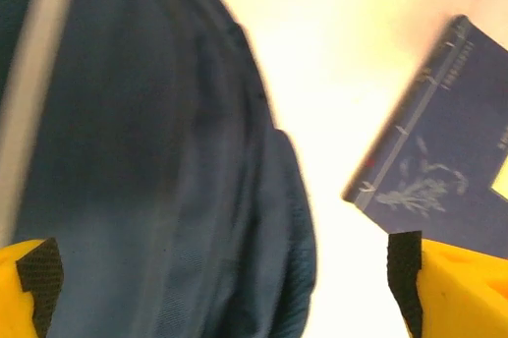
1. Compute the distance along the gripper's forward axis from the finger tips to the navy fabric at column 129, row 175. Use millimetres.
53 mm
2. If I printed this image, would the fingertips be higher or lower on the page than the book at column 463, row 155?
lower
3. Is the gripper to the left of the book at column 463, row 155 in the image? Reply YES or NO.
YES
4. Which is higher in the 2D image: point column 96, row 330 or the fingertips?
the fingertips
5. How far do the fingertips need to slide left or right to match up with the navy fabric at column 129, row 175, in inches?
1.4 in left
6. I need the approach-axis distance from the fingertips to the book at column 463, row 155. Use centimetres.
17.5 cm
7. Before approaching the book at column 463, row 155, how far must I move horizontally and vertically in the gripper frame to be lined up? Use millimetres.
179 mm right, 78 mm down
